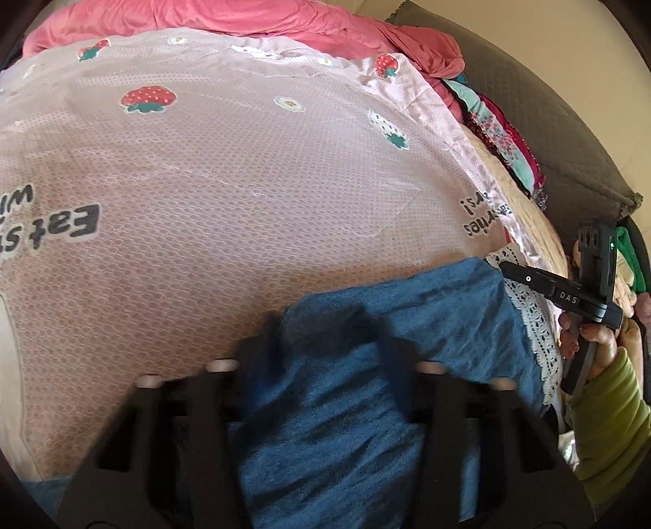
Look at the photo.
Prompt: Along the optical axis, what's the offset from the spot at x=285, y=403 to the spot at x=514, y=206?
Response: About 39.3 cm.

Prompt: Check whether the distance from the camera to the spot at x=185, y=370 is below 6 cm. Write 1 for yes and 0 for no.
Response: 0

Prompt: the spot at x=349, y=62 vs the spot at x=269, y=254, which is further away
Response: The spot at x=349, y=62 lies farther out.

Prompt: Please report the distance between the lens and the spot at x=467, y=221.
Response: About 27.2 cm from the camera.

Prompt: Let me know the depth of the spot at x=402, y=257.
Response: I'd say 18.2 cm.

